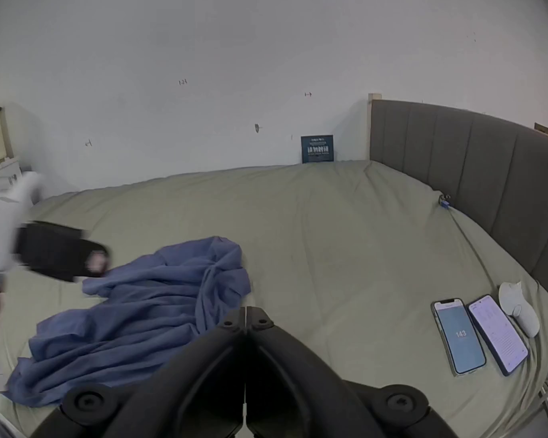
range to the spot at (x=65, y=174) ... 101 centimeters
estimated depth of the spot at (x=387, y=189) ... 71 centimeters
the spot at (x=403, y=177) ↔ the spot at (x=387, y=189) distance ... 11 centimeters
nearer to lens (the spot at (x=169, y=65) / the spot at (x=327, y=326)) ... the spot at (x=327, y=326)
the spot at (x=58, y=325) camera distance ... 25 centimeters
